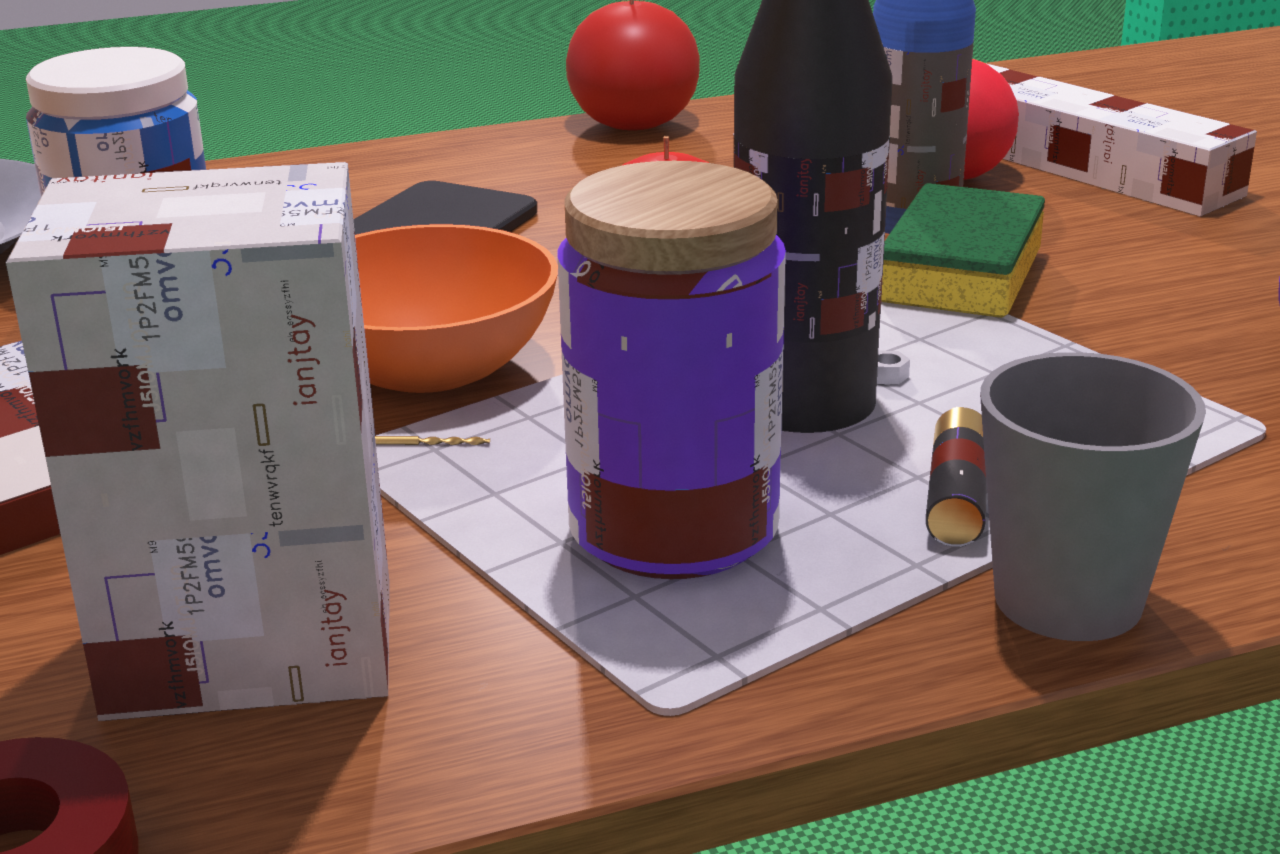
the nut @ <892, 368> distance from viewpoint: 729 millimeters
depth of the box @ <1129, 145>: 926 millimeters
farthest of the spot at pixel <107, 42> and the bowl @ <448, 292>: the spot at pixel <107, 42>
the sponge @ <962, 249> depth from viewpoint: 793 millimeters
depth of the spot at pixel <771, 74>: 636 millimeters
